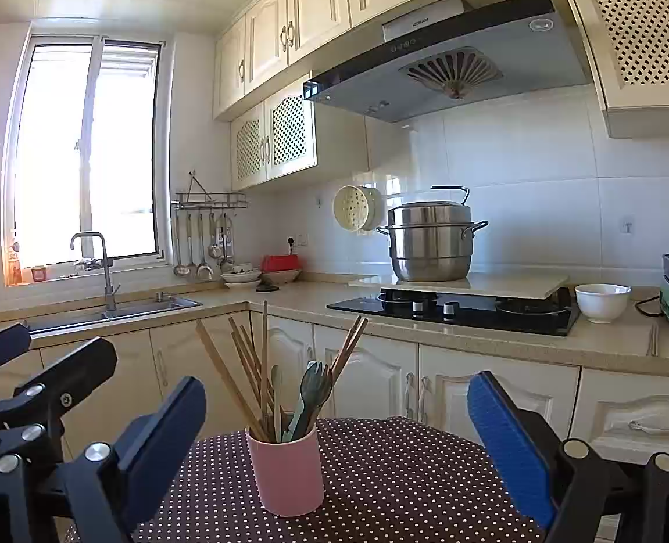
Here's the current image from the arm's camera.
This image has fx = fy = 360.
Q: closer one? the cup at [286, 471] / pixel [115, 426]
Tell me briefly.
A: Closer: the cup at [286, 471]
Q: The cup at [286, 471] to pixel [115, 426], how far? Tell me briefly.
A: Roughly 42.0 inches.
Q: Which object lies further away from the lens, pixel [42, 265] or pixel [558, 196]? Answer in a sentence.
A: Pixel [42, 265], it's more distant.
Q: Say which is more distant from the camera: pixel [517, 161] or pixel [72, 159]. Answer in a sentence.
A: Pixel [72, 159] is the farther one.
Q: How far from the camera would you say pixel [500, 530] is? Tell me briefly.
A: 11.0 inches.
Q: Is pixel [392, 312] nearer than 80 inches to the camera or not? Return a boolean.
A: True
